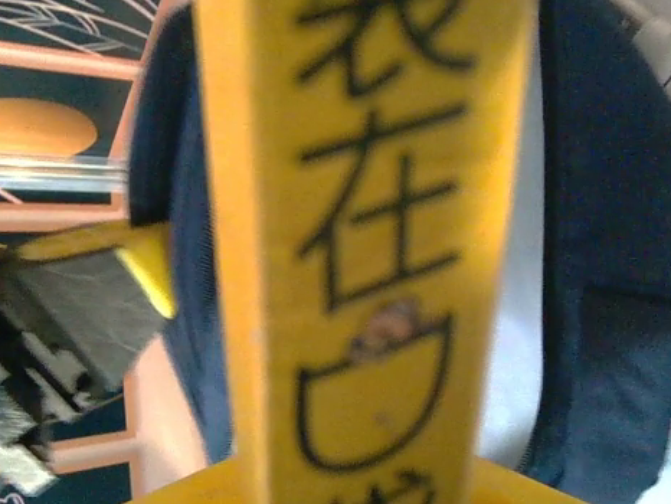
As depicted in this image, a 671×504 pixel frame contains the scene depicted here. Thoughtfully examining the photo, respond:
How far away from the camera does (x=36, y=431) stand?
0.19m

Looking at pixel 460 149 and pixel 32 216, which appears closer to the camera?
pixel 460 149

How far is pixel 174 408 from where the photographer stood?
85.4 cm

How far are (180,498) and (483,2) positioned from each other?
0.211 ft

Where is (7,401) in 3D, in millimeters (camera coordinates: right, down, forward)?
(-102, 47, 175)

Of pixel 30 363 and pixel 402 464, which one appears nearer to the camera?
pixel 402 464

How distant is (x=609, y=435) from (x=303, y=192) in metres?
0.21

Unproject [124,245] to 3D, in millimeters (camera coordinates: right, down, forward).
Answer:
(-77, -2, 207)

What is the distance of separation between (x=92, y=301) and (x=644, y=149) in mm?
205

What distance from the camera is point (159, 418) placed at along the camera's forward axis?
84.1cm

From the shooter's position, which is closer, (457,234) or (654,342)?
(457,234)

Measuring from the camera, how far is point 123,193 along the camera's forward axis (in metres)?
0.92

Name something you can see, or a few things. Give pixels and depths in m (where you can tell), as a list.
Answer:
- backpack (618, 262)
- yellow book (359, 190): 0.046 m

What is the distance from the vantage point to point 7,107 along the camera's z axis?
720mm

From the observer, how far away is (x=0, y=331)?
19.5cm

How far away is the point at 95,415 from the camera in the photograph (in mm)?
803

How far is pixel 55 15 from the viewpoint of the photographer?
1.916 feet

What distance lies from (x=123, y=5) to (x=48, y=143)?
0.32 m
